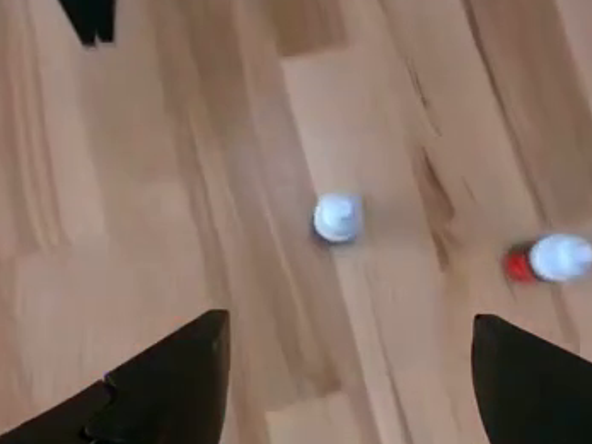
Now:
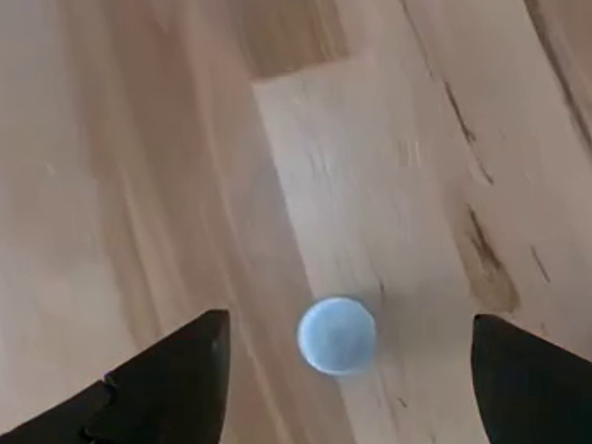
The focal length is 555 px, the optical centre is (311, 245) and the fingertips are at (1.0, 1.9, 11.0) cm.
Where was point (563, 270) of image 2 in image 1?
[484, 194]
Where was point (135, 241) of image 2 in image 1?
[199, 165]
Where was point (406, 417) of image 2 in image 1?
[377, 281]
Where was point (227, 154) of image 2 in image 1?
[262, 110]
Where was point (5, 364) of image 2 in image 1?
[109, 246]
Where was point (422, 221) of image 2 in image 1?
[392, 157]
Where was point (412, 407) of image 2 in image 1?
[380, 276]
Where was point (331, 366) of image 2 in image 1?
[332, 235]
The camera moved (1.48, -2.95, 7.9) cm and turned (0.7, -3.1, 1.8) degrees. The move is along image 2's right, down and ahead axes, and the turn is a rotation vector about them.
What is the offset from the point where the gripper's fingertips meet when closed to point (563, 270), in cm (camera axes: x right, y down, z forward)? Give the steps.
In image 1: (484, 194)
Lens distortion: small
Corrected for the turn = (484, 194) rotated by (-0.7, 3.1, -1.8) degrees = (516, 194)
Parallax in y = 194 - 270 = -76 px
Pixels from centre = 194 - 245 = -51 px
Depth = (focal length * move down - pixels from centre * move ahead) / parallax = (555 * (-2.95) - (-51) * 7.9) / (-76) = (-1637.25 - (-402.9)) / (-76) = -1234.35 / (-76) = 16.2 cm
Right of the camera = (x - centre x) * depth / focal length = (563 - 311) * 16.2 / 555 = 7.4 cm
Down from the camera = (y - centre y) * depth / focal length = (270 - 245) * 16.2 / 555 = 0.7 cm
From the fingertips = (right, down, depth) - fingertips = (7.4, 0.7, 16.2) - (1.0, 1.9, 11.0) = (6.4, -1.2, 5.2) cm
Between the fingers? no
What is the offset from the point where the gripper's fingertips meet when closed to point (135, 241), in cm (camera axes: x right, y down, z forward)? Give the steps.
In image 1: (199, 165)
Lens distortion: small
Corrected for the turn = (199, 165) rotated by (-0.7, 3.1, -1.8) degrees = (228, 176)
Parallax in x = 228 - 135 = 93 px
Pixels from centre = 228 - 311 = -83 px
Depth = (focal length * move right - pixels from centre * move ahead) / parallax = (555 * 1.48 - (-83) * 7.9) / 93 = (821.4 - (-655.7)) / 93 = 1477.1 / 93 = 15.9 cm
Right of the camera = (x - centre x) * depth / focal length = (135 - 311) * 15.9 / 555 = -5.0 cm
Down from the camera = (y - centre y) * depth / focal length = (241 - 245) * 15.9 / 555 = -0.1 cm
From the fingertips = (right, down, depth) - fingertips = (-5.0, -0.1, 15.9) - (1.0, 1.9, 11.0) = (-6.0, -2.0, 4.9) cm
Between the fingers? no
